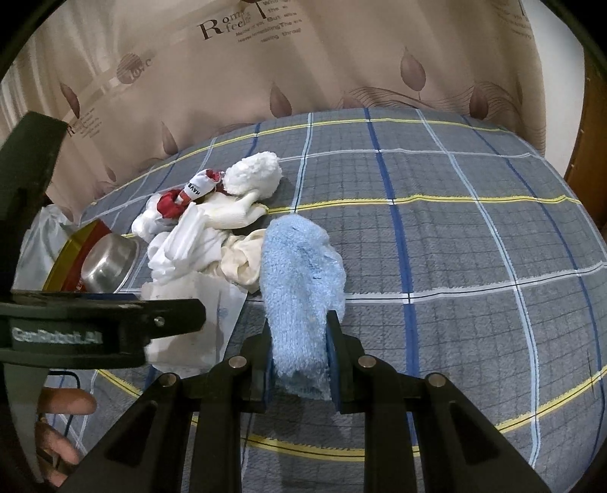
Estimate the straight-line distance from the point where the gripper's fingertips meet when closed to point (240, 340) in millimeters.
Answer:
69

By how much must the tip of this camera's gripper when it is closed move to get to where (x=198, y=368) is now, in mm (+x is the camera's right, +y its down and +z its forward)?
(-72, 39, 7)

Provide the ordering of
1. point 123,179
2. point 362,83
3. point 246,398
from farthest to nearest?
point 123,179, point 362,83, point 246,398

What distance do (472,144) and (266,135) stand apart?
364 millimetres

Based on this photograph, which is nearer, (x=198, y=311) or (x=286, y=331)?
(x=286, y=331)

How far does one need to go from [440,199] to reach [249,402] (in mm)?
246

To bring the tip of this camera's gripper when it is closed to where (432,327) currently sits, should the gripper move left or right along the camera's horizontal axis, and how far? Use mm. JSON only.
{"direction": "right", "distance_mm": 90}

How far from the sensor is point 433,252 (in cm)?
17.6

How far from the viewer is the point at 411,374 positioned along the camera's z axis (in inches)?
4.94

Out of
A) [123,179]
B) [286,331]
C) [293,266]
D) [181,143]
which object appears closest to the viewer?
[286,331]

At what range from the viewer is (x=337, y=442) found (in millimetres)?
109

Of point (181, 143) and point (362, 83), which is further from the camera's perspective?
point (181, 143)

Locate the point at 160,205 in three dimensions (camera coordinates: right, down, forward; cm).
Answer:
(-13.5, -4.9, 18.9)

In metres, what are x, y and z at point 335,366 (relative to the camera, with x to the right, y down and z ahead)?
(0.012, 0.038, 0.075)

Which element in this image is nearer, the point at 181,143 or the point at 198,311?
the point at 198,311

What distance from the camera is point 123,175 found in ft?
1.71

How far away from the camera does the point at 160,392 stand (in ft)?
0.18

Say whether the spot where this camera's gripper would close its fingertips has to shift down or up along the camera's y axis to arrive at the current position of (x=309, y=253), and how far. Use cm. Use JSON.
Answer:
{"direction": "up", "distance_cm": 3.8}

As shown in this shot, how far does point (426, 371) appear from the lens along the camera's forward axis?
0.12 meters

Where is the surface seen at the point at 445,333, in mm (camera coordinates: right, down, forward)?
(100, 53, 135)

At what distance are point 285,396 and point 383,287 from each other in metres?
0.11

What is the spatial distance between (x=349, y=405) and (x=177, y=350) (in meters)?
0.12

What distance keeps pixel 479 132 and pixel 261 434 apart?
522 mm

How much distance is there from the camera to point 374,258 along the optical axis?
0.19 metres

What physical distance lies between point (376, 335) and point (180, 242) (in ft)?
0.51

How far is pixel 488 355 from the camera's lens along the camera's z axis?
11.3 centimetres

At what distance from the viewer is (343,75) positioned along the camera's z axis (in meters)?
0.33
